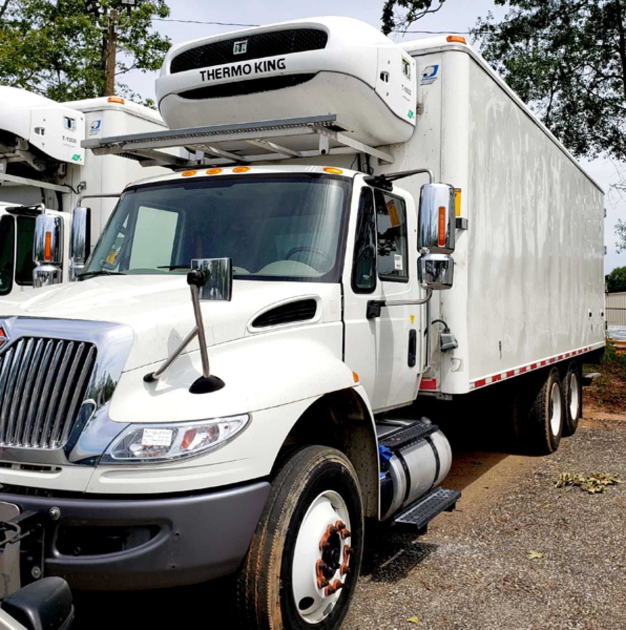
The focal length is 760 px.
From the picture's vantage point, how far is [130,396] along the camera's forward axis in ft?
10.7

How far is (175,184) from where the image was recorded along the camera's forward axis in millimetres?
5191

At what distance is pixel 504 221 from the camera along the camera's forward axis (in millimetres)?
7164

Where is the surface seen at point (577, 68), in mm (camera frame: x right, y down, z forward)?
(8041, -7487, 23109)

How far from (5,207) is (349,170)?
4.49m

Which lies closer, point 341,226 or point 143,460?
point 143,460

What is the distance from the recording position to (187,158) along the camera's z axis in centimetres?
621

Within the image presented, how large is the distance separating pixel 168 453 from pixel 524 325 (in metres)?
5.50

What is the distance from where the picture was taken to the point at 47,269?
5.62 meters

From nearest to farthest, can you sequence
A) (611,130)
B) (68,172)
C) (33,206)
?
1. (33,206)
2. (68,172)
3. (611,130)

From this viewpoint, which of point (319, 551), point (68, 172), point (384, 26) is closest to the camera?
point (319, 551)

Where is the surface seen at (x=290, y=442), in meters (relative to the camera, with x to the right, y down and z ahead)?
(-0.13, 0.71, 4.23)

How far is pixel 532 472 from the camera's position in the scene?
26.7ft

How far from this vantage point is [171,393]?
131 inches

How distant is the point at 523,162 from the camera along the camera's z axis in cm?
776

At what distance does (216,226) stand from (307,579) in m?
2.21

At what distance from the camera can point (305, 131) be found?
16.1 ft

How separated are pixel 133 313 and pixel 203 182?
1747mm

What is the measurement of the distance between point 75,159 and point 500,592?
6321mm

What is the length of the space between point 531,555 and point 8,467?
383 centimetres

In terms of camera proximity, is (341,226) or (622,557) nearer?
(341,226)

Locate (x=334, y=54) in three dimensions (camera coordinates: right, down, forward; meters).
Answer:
(0.15, -1.80, 5.26)
